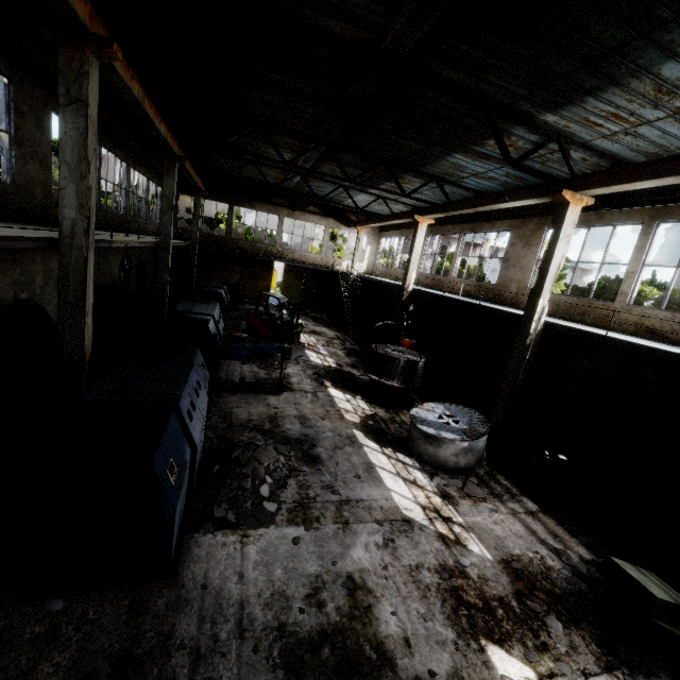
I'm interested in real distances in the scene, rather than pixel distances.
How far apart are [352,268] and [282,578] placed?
25110 mm

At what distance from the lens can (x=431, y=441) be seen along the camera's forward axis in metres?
8.63

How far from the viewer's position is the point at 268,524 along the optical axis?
19.5 feet

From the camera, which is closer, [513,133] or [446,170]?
[513,133]

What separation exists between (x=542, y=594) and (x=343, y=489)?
149 inches

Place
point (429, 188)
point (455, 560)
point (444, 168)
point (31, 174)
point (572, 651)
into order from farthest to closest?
point (429, 188)
point (444, 168)
point (31, 174)
point (455, 560)
point (572, 651)

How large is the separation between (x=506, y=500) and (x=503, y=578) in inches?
97.1

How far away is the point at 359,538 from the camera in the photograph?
237 inches

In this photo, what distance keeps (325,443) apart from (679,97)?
453 inches

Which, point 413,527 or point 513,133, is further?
point 513,133

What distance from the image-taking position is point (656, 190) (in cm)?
1047

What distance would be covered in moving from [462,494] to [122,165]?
70.6 ft

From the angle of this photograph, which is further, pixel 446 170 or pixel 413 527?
pixel 446 170

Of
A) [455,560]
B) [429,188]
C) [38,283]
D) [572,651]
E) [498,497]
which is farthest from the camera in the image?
[429,188]

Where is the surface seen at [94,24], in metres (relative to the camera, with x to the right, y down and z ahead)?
(-4.56, -5.84, 6.30)

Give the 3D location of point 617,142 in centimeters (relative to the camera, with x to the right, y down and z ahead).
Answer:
(826, -586, 1011)

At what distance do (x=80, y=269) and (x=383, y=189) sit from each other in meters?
13.1

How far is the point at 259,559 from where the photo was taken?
5.24m

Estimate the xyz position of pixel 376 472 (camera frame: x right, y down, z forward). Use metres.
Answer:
(0.87, 3.14, 8.08)

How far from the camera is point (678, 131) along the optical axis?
8906 millimetres

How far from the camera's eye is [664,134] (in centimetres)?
918

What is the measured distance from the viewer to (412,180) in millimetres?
18172

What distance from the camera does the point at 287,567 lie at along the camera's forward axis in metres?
5.18
